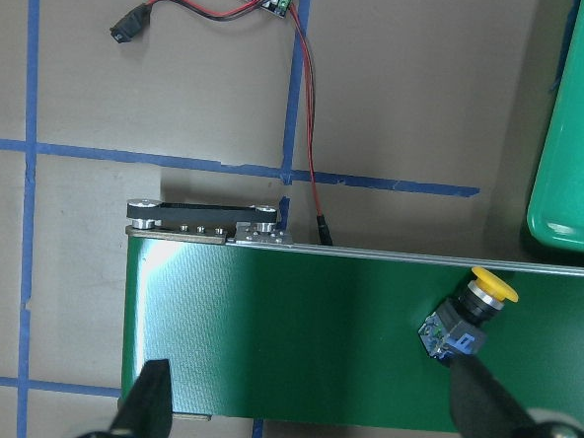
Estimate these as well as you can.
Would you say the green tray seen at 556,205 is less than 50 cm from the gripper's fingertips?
Yes.
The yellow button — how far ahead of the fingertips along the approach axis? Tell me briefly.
About 19.1 cm.
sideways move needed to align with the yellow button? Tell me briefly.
Around 15.4 cm right.
